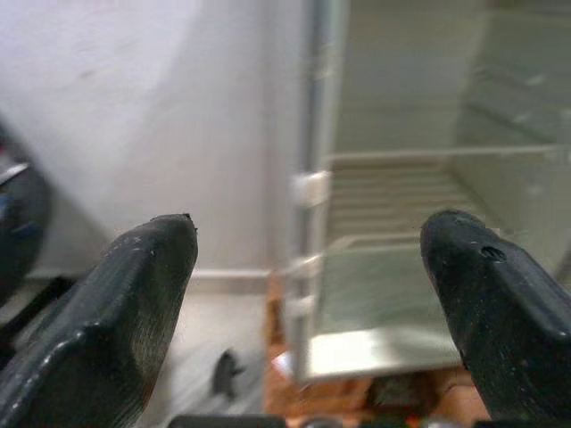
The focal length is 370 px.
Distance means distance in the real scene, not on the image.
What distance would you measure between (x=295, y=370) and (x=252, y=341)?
1.215ft

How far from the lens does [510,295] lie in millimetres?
65

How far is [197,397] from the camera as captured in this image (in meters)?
0.869

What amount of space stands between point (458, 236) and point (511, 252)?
1.3 centimetres

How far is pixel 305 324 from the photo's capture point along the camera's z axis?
0.564 meters

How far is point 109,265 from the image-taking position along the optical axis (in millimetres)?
68

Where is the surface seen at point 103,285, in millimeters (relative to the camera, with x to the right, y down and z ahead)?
(-32, 12, 63)

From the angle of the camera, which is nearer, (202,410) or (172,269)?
(172,269)

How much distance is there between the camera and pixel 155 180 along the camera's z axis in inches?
35.40

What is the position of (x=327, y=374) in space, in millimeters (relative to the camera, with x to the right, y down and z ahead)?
(75, 294, 667)

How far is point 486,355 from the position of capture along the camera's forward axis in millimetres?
73

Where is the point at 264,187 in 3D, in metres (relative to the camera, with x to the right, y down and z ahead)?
(-0.057, -0.067, 0.925)

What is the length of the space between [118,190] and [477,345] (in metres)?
0.957

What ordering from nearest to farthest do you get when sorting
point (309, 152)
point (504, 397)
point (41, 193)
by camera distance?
point (504, 397)
point (309, 152)
point (41, 193)

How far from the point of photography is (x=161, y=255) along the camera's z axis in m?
0.077

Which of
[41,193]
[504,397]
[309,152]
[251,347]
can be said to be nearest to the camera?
[504,397]

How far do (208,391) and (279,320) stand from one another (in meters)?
0.247

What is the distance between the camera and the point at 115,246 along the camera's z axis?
0.250 feet

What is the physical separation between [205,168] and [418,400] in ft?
2.437

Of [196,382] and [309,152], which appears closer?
[309,152]

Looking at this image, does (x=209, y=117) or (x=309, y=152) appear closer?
(x=309, y=152)

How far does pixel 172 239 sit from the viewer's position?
85mm
